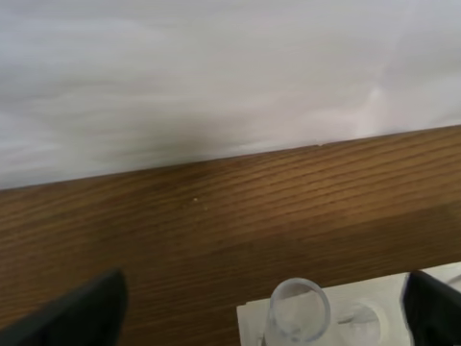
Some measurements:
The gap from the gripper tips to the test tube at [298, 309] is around 0.119 m.
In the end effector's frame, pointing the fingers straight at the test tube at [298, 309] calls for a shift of 0.021 m to the right and 0.093 m down.
